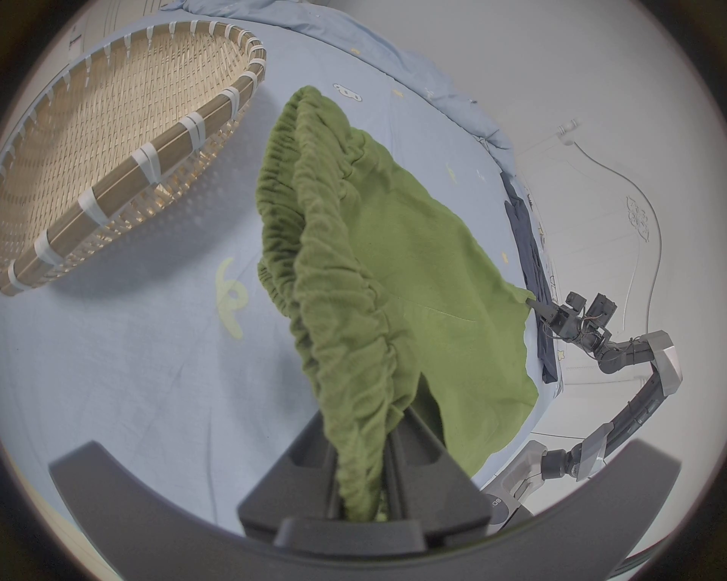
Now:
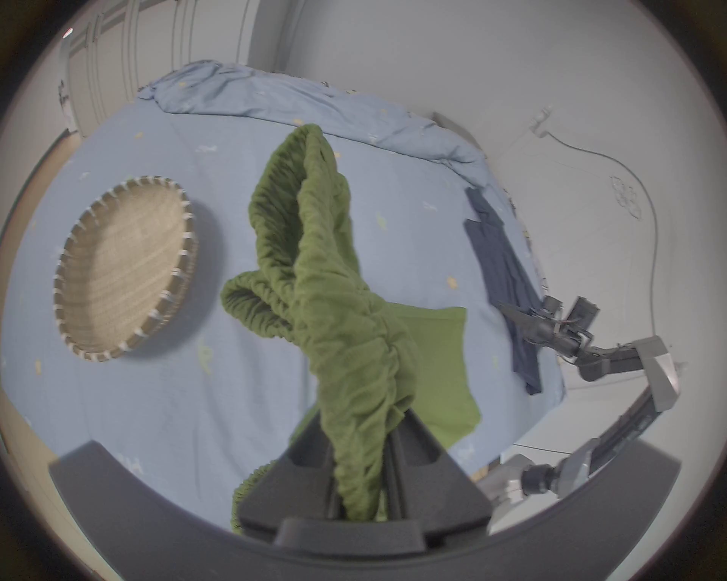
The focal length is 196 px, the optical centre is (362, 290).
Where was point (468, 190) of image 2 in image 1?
[502, 174]
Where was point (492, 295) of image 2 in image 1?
[527, 278]
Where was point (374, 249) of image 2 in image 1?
[451, 198]
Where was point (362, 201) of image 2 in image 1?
[432, 146]
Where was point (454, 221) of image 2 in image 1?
[497, 200]
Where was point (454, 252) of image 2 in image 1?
[502, 227]
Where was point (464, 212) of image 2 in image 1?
[503, 194]
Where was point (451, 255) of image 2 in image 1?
[501, 230]
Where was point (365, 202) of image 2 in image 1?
[435, 149]
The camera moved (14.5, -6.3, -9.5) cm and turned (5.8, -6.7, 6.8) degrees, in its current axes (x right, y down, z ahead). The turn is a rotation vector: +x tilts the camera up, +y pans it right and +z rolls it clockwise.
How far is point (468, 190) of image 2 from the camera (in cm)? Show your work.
Same point in image 1: (502, 174)
Lens distortion: too large to triangulate
Depth by eye ≈ 67.7 cm
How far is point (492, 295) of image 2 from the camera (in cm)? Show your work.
Same point in image 1: (527, 278)
Lens distortion: too large to triangulate
Depth by eye ≈ 49.8 cm
